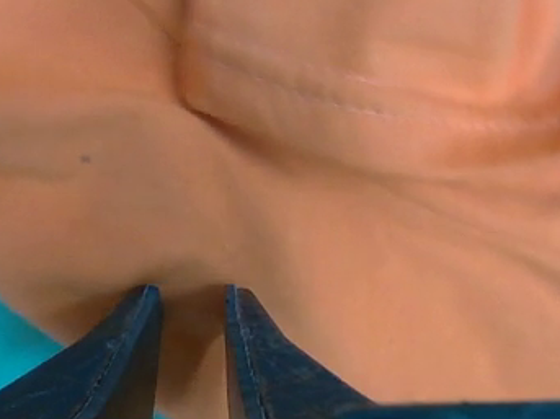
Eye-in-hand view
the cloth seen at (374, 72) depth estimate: 15.2 centimeters
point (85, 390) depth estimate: 8.3 centimeters
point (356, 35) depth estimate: 14.9 centimeters
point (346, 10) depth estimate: 14.7 centimeters
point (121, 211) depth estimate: 14.4 centimeters
